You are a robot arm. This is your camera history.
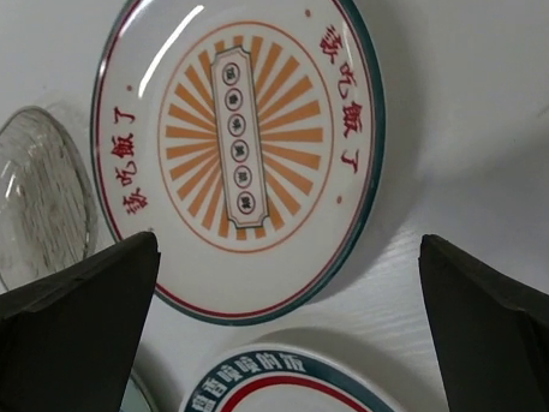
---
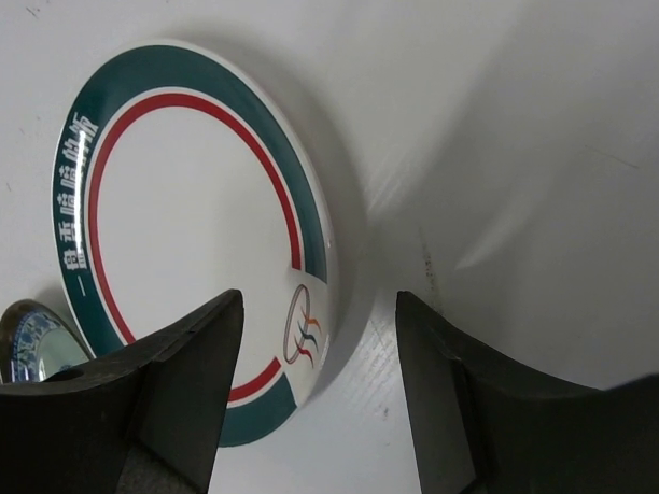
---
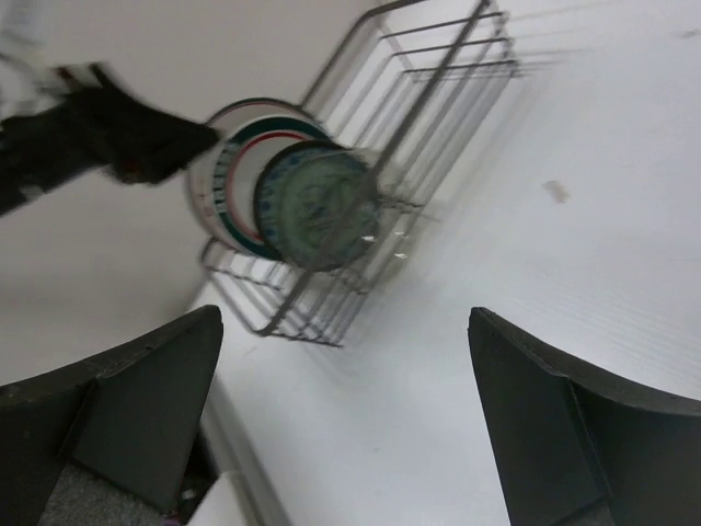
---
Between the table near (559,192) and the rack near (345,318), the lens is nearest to the table.
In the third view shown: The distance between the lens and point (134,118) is 348 mm.
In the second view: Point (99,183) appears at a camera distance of 217 mm.
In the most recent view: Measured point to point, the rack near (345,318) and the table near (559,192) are 252 mm apart.
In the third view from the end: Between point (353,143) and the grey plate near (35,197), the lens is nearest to point (353,143).
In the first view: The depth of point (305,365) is 231 mm.
